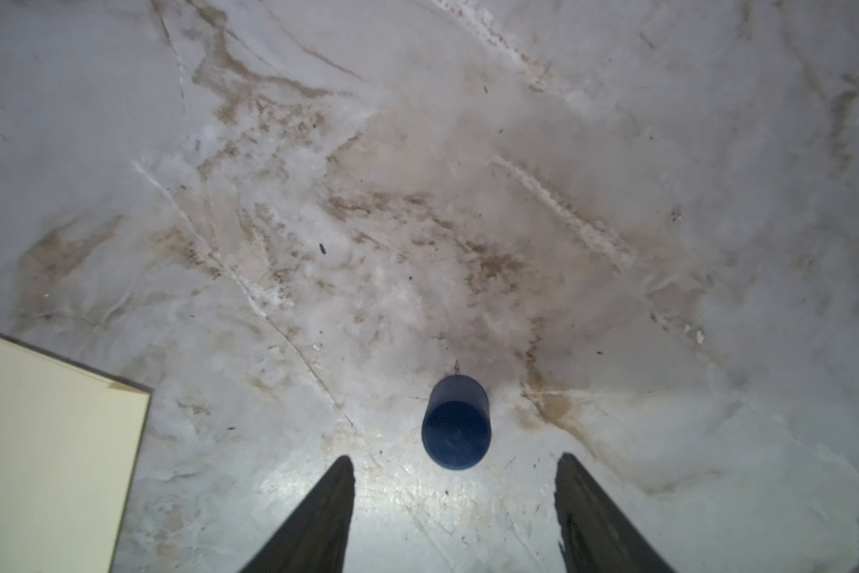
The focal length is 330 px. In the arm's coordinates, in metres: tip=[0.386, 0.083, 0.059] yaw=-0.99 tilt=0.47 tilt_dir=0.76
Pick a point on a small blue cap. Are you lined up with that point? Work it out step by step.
Small blue cap: at (456, 426)
Where the gripper would land: (457, 442)
Gap right in the image ≈ 0.000 m
Gap up in the image ≈ 0.005 m
Image right, in the arm's axes = (cos(yaw), sin(yaw)) = (cos(-0.99), sin(-0.99)) = (0.549, -0.836)
Image up, in the arm's axes = (-sin(yaw), cos(yaw)) = (0.836, 0.549)
Move = gap right × image right + gap up × image up = 0.000 × (0.549, -0.836) + 0.005 × (0.836, 0.549) = (0.004, 0.003) m
Target = tip + move = (0.386, 0.083) + (0.004, 0.003) = (0.390, 0.086) m
Distance to move = √(0.004² + 0.003²) = 0.005 m
Lined up (within 0.02 m)? 0.005 < 0.02, so yes
